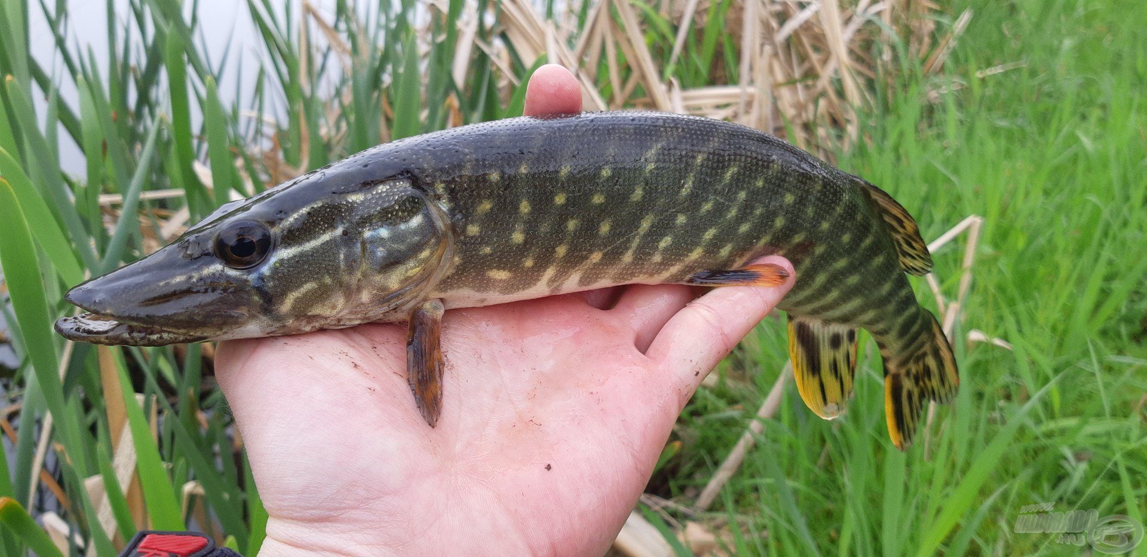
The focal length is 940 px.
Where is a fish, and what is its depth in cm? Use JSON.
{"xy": [544, 249], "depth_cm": 23.7}
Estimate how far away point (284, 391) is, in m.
0.198
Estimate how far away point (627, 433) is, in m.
0.221
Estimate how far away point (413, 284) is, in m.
0.223
